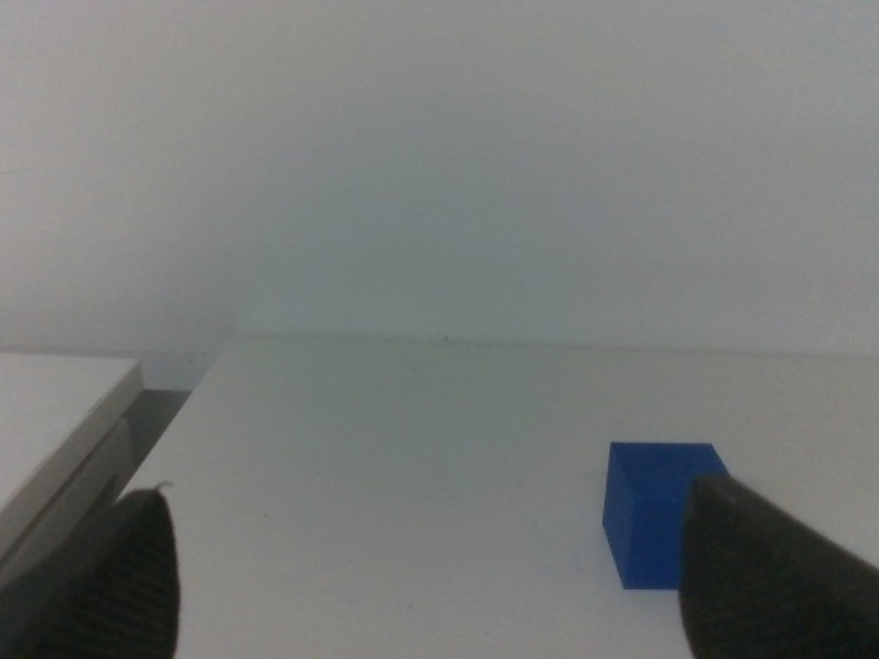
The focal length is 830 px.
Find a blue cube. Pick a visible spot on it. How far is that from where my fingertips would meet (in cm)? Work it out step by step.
Where the fingertips would meet: pixel (428, 545), depth ≈ 11.9 cm
Blue cube: pixel (654, 469), depth ≈ 40.2 cm
Forward = object depth - fingertip depth = 40.2 - 11.9 = 28.3 cm
Right of the fingertips ≈ 11.9 cm
Down from the fingertips ≈ 3.6 cm
Distance = √(forward² + right² + down²) = √(28.3² + 11.9² + 3.6²) = 30.9 cm
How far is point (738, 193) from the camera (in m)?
0.59
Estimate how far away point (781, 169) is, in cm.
58.0
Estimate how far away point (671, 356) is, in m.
0.63
